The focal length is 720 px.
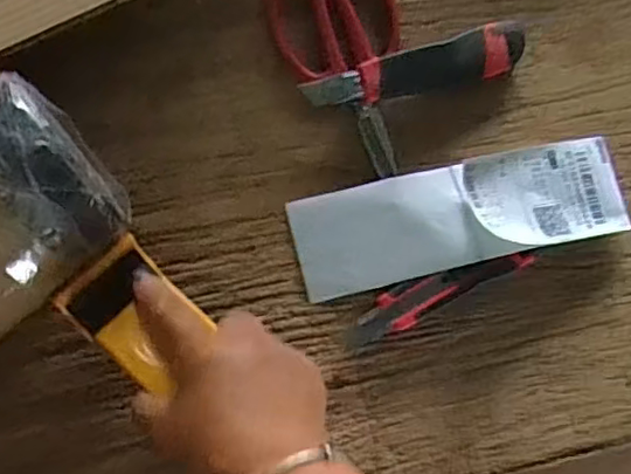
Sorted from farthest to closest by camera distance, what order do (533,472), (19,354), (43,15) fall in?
(533,472), (19,354), (43,15)

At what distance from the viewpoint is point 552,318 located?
556 millimetres

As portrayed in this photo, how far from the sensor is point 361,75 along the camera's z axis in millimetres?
523

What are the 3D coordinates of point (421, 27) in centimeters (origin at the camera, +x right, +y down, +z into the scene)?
(8.1, -16.1, 55.5)

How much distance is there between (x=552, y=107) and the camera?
56.3 centimetres

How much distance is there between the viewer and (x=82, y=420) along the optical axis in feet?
1.658

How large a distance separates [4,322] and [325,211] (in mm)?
231

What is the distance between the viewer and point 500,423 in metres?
0.548

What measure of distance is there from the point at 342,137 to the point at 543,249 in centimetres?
17.4

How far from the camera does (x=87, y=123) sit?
495 mm

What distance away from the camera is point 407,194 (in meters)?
0.532

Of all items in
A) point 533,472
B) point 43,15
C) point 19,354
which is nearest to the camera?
point 43,15

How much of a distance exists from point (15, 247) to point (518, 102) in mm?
377

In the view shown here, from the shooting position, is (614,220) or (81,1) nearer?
(81,1)

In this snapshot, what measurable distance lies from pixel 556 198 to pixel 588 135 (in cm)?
6.1

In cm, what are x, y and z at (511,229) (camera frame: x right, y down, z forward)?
(14.2, -0.5, 52.7)

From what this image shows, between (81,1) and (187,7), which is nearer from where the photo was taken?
(81,1)

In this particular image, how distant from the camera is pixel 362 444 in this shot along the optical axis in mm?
532

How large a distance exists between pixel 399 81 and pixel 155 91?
177 millimetres

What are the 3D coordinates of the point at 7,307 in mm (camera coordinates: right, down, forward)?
(-182, 41, 418)

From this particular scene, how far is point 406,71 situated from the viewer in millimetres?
529

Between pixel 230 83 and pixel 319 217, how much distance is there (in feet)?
0.389
